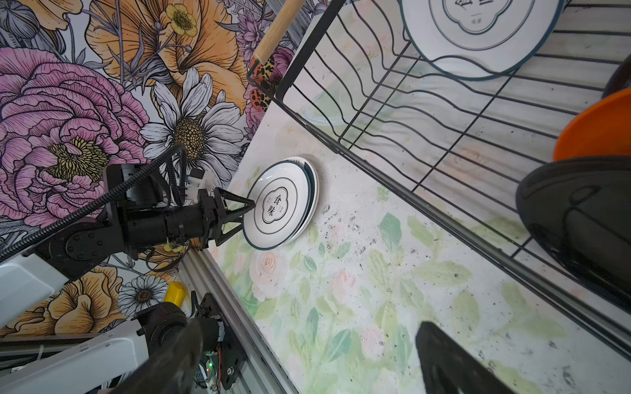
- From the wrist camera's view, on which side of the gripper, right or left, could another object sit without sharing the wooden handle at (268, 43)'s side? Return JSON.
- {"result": "right"}
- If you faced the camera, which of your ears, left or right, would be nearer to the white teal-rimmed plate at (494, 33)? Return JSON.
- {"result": "left"}
